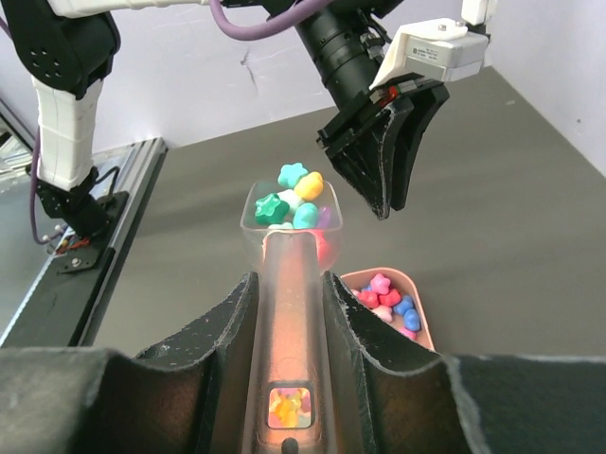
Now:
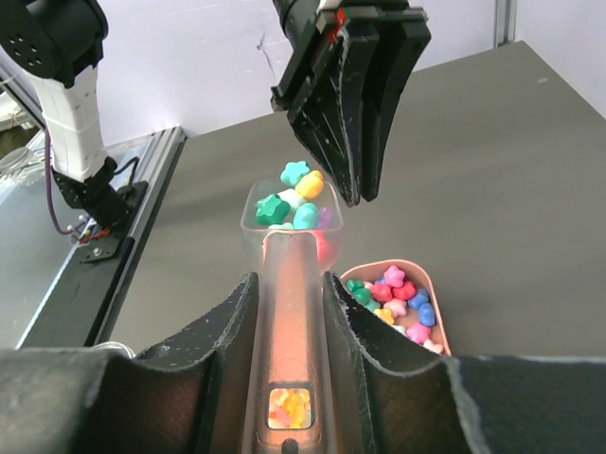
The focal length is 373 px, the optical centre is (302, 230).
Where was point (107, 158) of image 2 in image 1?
[92, 167]
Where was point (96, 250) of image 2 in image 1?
[74, 260]
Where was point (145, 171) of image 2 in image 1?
[125, 181]
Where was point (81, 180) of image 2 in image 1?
[68, 188]
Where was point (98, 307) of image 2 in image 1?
[78, 319]
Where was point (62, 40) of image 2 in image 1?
moved
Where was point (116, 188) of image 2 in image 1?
[96, 198]
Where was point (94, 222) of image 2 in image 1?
[72, 232]
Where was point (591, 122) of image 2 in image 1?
[555, 142]
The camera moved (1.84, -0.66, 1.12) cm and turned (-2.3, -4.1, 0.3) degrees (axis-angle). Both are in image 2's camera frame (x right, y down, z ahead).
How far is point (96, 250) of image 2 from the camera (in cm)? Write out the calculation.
Match in image 1: (74, 260)
Lens distortion: small
Without the rotation = (74, 260) rotated by (2.3, 4.1, -0.3) degrees = (110, 245)
Disparity in x = 110 - 96 = 14 px
Pixels from centre = 110 - 302 = -192 px
Depth = (focal length · move right - pixels from centre · move ahead) / disparity = (373 · 1.84 - (-192) · 1.12) / 14 = (686.32 - (-215.04)) / 14 = 901.36 / 14 = 64.4 cm
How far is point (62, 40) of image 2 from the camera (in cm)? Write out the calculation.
Match in image 1: it moved, so can't triangulate
Depth ≈ 38.5 cm
